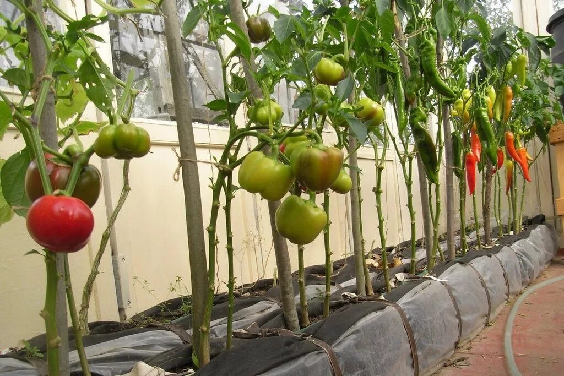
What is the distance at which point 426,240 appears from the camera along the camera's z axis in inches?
69.5

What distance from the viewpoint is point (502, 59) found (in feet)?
6.56

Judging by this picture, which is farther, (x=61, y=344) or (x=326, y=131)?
(x=326, y=131)

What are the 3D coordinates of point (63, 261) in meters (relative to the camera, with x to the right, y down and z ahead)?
(-0.28, 0.09, 0.57)

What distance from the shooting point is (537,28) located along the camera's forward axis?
3.89 meters

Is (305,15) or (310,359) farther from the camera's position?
(305,15)

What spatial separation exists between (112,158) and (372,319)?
3.73 feet

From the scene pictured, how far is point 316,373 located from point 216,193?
40 centimetres

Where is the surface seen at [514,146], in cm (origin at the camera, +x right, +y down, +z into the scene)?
(139, -25, 273)

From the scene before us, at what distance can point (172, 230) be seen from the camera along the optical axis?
192 cm

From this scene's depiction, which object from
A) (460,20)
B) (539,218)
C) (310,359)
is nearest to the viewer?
(310,359)

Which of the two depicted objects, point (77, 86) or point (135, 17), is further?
point (135, 17)

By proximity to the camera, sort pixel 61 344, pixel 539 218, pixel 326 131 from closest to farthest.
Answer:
pixel 61 344 < pixel 326 131 < pixel 539 218

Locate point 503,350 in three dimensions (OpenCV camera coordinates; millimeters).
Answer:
(754, 554, 1550)

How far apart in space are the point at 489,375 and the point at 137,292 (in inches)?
49.6

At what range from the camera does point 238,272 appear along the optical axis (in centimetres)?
217

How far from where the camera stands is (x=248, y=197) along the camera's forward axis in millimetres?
2271

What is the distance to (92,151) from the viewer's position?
0.50 meters

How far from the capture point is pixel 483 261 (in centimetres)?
187

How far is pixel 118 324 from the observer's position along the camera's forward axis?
1426 mm

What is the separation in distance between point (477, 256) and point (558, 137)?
1630mm

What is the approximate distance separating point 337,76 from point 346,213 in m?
2.05

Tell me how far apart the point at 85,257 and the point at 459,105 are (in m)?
1.79
